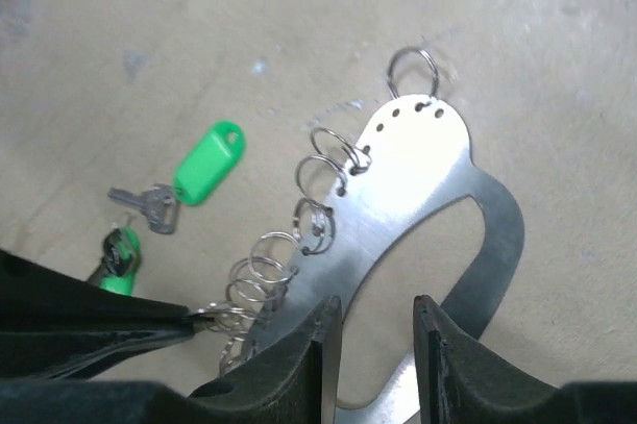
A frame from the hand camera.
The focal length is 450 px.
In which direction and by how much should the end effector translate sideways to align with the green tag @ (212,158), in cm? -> Left by 7.9cm.
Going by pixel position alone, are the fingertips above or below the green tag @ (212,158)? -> Below.
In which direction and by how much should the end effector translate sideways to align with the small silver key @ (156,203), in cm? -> Left by 11.4cm.
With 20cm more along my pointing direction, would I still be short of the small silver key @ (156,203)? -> No.
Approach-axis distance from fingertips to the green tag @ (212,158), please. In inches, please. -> 3.5in.
